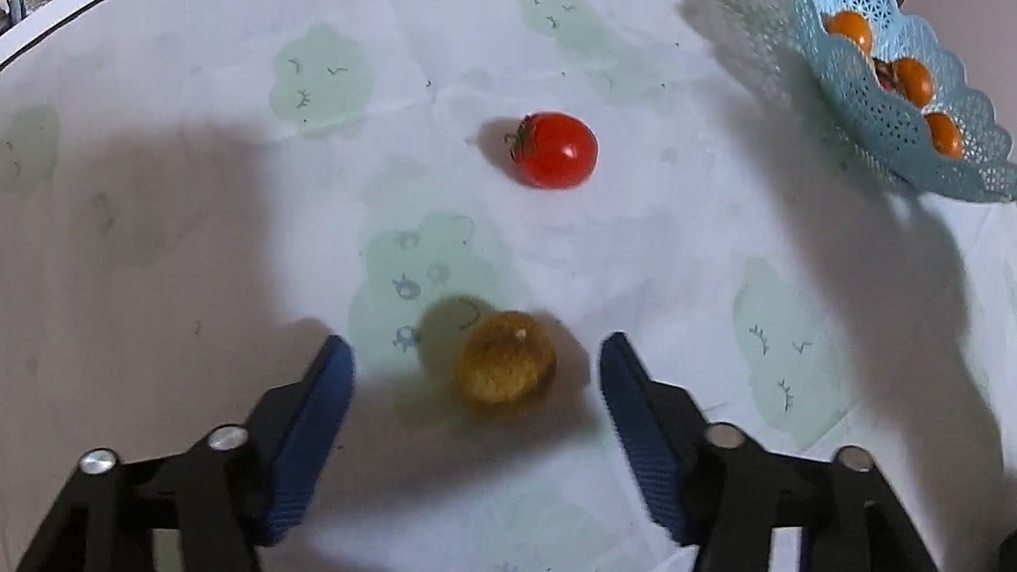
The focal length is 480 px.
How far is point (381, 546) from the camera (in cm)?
9.7
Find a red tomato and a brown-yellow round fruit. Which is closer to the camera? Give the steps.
Red tomato: pixel (556, 149), depth ≈ 14.8 cm
Brown-yellow round fruit: pixel (506, 356), depth ≈ 10.8 cm
Comparison: 10.8 < 14.8
Closer: brown-yellow round fruit
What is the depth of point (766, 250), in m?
0.157
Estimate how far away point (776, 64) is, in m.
0.232
